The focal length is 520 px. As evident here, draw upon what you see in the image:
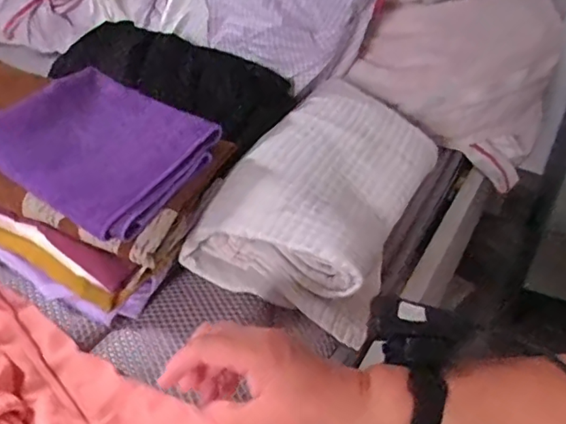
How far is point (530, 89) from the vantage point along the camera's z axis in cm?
68.6

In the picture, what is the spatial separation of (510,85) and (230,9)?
365mm

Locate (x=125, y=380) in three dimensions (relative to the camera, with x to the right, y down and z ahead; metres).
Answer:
(-0.121, 0.131, 0.411)

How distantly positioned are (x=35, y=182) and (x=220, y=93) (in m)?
0.223

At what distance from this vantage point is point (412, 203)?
1.794 feet

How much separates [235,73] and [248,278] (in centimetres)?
23.1

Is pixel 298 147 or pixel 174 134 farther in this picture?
pixel 298 147

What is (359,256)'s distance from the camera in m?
0.444

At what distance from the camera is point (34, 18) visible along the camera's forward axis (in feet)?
2.725

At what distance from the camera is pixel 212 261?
504mm

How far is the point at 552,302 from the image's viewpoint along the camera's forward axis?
76.5 cm

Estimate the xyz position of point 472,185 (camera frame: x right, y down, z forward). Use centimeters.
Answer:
(26.5, -3.8, 71.2)

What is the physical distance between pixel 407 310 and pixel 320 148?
0.211 meters

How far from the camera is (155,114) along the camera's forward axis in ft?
1.538

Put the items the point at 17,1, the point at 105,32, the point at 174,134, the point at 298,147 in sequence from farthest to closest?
the point at 17,1 → the point at 105,32 → the point at 298,147 → the point at 174,134

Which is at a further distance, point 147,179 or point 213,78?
point 213,78

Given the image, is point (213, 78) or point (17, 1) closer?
point (213, 78)

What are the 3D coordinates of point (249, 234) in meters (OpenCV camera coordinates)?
(-0.028, 0.019, 0.439)

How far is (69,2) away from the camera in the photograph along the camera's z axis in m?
0.835

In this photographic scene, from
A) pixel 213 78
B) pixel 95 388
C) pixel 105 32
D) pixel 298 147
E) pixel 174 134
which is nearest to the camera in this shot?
pixel 95 388

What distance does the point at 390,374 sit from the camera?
1.125 ft

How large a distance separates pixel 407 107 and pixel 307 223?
267 millimetres

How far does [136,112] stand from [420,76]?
329mm
